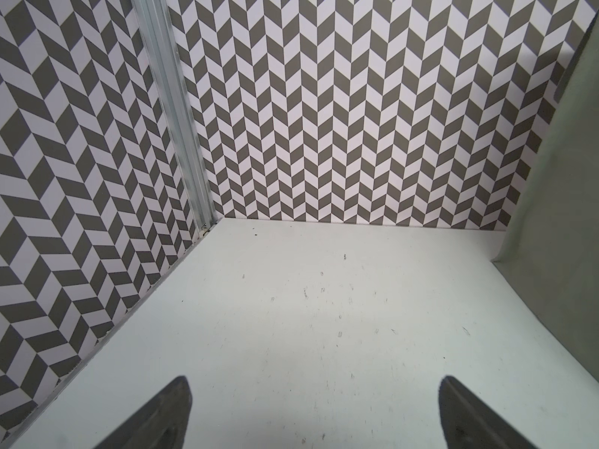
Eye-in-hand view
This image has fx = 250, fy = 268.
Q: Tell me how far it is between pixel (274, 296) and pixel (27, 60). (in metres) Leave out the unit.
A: 0.342
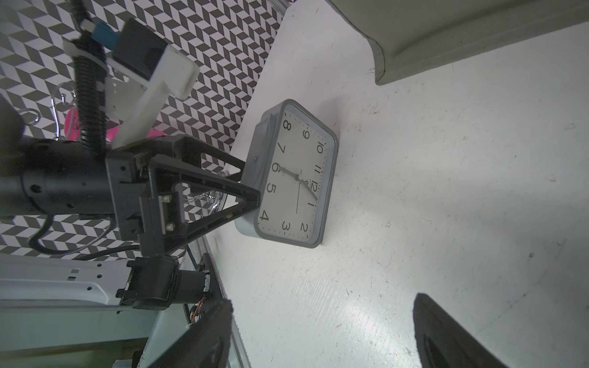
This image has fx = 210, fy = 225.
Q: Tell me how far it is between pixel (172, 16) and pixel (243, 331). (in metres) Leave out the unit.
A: 0.689
